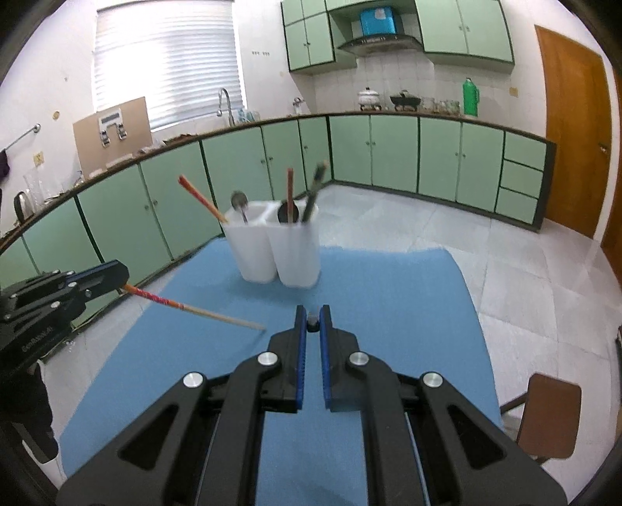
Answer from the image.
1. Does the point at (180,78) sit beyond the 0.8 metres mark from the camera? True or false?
True.
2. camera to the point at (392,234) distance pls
Its depth is about 1.49 metres.
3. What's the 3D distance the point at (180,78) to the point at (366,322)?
~2.25 metres
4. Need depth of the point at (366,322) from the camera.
Approximately 0.32 metres.
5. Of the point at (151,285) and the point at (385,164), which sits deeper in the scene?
My answer is the point at (385,164).
